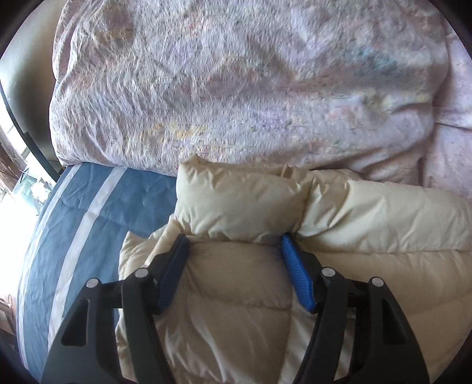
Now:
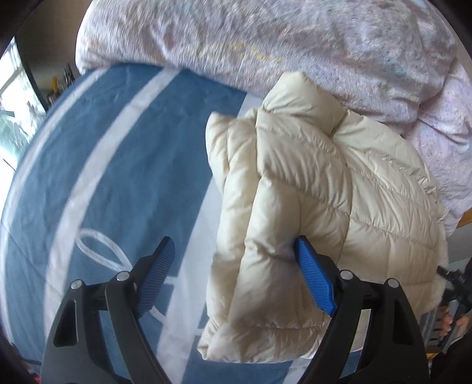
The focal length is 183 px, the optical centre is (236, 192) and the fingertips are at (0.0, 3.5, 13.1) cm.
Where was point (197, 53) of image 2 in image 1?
[123, 150]
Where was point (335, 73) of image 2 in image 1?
[285, 115]
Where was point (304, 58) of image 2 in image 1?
[235, 110]
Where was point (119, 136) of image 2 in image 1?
[79, 246]
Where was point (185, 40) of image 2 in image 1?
[112, 137]
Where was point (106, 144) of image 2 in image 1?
[72, 252]
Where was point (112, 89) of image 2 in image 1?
[79, 192]
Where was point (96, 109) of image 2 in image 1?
[68, 214]
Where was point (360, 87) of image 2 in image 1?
[330, 120]
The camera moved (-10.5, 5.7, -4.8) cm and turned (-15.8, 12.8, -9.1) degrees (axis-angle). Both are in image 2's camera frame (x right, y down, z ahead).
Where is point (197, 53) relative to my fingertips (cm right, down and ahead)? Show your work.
Match in image 1: (123, 150)
Lens distortion: too large to triangulate
Depth: about 17.0 cm
Right of the camera: about -4.7 cm
Down from the camera: about -16.8 cm
Offset = (right, down, depth) - fingertips = (-4.7, -16.8, 17.0) - (0.0, 3.5, 13.1) = (-4.7, -20.3, 3.9) cm
Would closing now pinch that exact spot? no
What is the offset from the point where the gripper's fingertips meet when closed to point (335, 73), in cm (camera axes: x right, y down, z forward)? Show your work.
Match in image 1: (285, 115)
Lens distortion: too large to triangulate
Depth: about 17.5 cm
Right of the camera: about 13.0 cm
Down from the camera: about -15.5 cm
Offset = (right, down, depth) - fingertips = (13.0, -15.5, 17.5) - (0.0, 3.5, 13.1) = (13.0, -19.0, 4.4) cm
Would closing now pinch that exact spot? no
